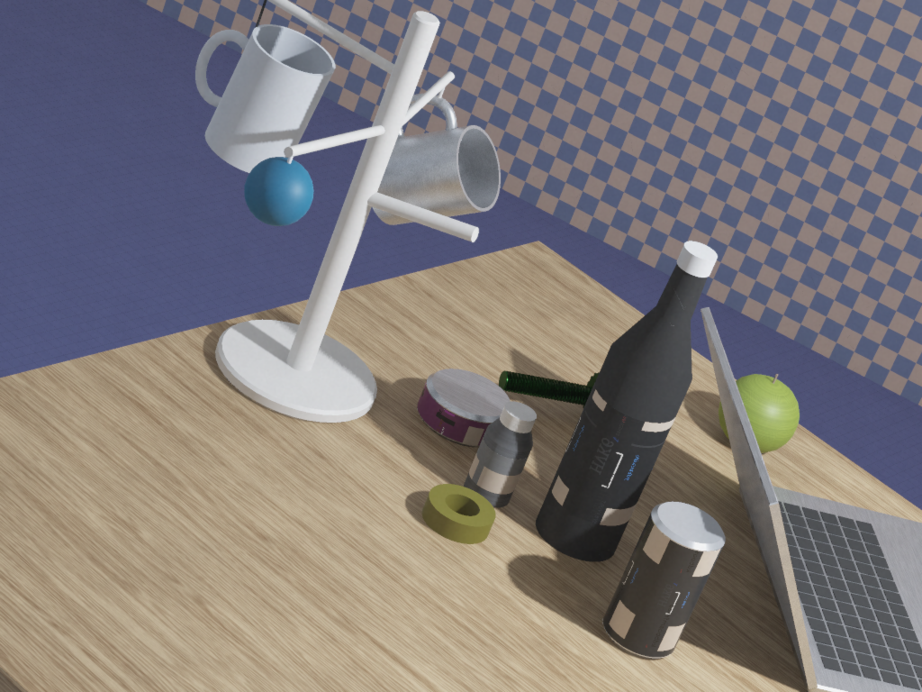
The image puts the can located at column 460, row 405 at a depth of 8.1 feet.
The image puts the ball located at column 278, row 191 at a depth of 7.2 feet.
Looking at pixel column 890, row 520 and pixel column 287, row 180, the camera sits closer to pixel column 287, row 180.
When pixel column 99, row 40 and pixel column 682, row 326 are compared by camera distance, the farther is pixel column 99, row 40.
